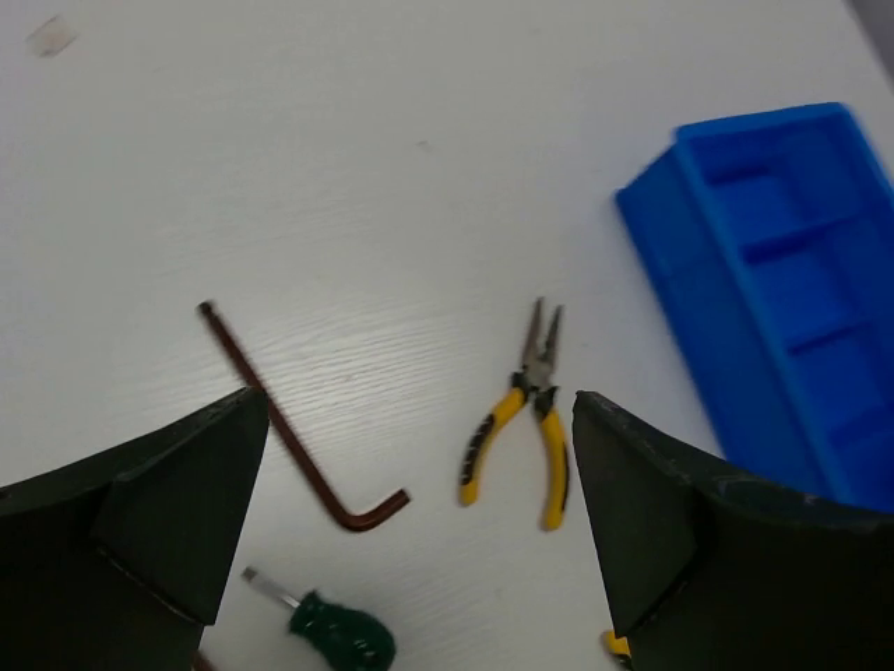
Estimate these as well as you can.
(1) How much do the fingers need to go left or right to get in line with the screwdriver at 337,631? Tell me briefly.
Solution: Around 1.9 inches to the left.
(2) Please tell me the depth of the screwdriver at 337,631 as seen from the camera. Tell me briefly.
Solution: Around 11.6 inches.
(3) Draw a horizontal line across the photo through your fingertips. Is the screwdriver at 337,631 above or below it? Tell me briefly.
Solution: The screwdriver at 337,631 appears below the fingertips in the photo.
